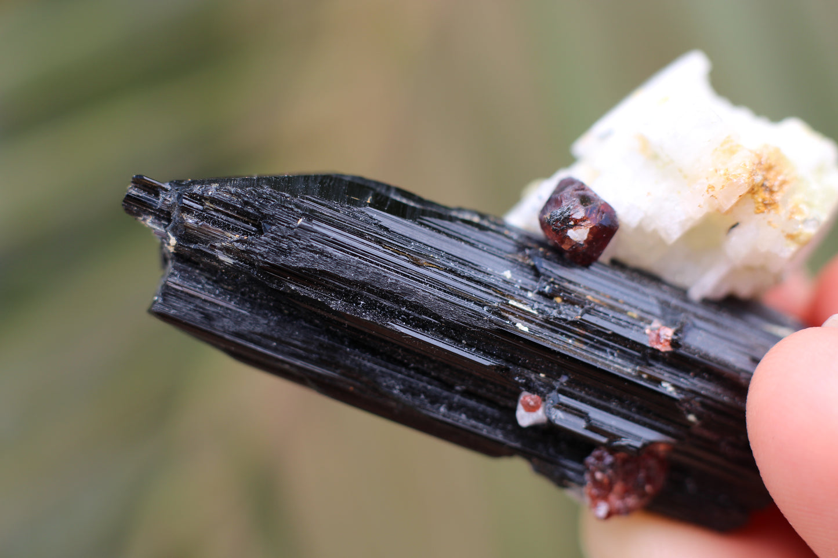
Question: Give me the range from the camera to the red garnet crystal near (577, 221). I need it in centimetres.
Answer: ~4.7 centimetres

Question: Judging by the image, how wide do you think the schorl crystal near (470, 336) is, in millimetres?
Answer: ~16 millimetres

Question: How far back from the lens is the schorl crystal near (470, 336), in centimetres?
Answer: ~4.5 centimetres

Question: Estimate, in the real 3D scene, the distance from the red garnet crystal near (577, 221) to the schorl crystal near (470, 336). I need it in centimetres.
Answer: ~1.1 centimetres

